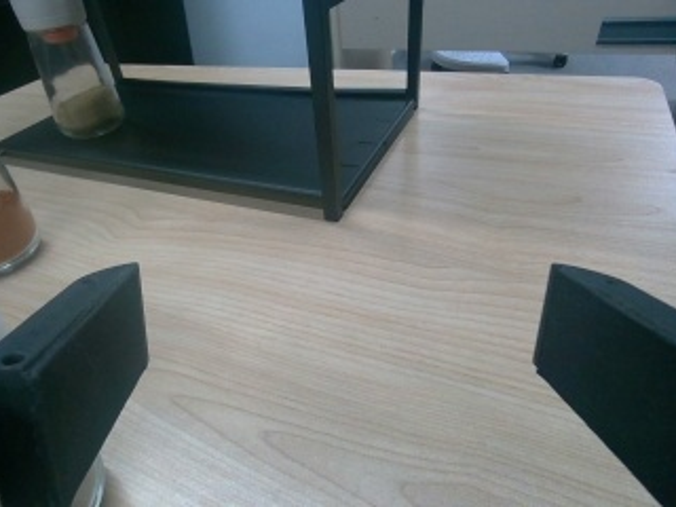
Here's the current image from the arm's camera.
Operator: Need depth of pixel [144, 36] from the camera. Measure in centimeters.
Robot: 122.2 cm.
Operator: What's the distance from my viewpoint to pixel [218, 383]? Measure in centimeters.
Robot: 20.3 cm.
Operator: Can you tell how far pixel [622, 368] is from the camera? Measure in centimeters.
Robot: 7.8 cm.
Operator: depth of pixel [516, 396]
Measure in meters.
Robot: 0.190 m.
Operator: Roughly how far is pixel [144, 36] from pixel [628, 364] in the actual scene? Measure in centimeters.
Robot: 142.4 cm.
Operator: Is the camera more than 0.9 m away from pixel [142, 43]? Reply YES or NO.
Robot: YES.
